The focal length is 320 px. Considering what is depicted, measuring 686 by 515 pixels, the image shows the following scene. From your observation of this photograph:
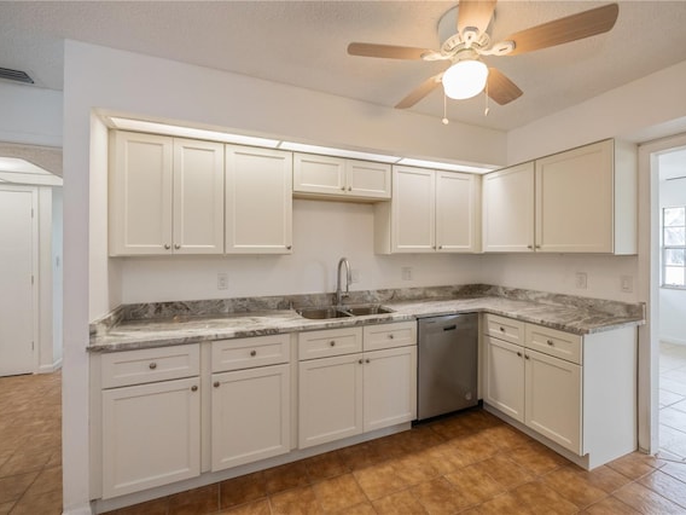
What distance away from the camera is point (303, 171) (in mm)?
2437

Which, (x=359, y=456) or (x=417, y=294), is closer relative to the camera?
(x=359, y=456)

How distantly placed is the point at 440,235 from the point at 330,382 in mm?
1650

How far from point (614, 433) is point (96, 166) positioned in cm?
365

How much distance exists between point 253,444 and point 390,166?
2302 mm

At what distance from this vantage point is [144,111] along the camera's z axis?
1831 millimetres

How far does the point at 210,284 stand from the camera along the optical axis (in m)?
2.48

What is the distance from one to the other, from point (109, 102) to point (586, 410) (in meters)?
3.39

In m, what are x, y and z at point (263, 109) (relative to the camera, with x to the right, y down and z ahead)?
(-0.52, -0.97, 2.10)

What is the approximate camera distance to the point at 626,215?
7.31ft

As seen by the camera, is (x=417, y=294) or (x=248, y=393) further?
(x=417, y=294)

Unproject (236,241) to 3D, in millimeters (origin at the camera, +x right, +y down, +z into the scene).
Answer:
(-752, -115, 2252)

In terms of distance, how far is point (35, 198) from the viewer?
351 cm

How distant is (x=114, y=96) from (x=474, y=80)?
74.2 inches

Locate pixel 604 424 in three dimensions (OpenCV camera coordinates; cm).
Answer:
(173, 111, 212)

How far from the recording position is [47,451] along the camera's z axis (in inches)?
87.4

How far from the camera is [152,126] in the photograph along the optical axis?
1.96 metres

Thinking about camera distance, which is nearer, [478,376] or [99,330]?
[99,330]

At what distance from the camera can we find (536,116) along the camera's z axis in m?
2.66

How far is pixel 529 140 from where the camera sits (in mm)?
2785

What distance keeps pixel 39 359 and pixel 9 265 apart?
1075mm

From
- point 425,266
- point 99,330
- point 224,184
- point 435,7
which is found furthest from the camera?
point 425,266

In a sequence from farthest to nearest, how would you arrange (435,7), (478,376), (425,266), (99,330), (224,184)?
(425,266)
(478,376)
(224,184)
(99,330)
(435,7)
